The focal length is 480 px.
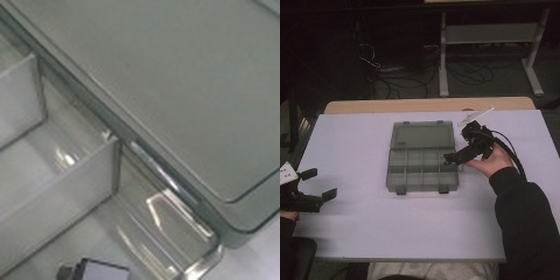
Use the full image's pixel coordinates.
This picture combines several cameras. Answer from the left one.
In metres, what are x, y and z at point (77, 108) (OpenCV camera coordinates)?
(-0.028, -0.014, 0.214)

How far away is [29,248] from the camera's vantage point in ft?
0.566

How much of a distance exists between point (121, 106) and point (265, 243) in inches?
3.29

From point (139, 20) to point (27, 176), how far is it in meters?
0.101

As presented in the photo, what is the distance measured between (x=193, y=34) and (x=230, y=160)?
0.074 meters

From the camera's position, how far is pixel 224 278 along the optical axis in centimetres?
18.4

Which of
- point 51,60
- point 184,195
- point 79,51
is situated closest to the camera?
point 184,195

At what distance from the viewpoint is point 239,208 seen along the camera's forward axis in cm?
18.5

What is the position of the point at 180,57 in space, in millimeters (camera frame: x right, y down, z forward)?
(18, -38, 237)

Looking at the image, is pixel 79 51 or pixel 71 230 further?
pixel 79 51

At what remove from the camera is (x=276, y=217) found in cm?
18.0

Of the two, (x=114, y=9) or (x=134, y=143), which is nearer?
(x=134, y=143)

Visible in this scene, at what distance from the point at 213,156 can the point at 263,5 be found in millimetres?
95

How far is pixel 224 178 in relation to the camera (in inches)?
7.85

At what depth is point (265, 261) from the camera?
0.619 feet

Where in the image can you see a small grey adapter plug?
[95,278]

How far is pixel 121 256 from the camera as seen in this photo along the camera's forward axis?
0.182 m

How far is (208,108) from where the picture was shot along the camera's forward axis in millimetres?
221
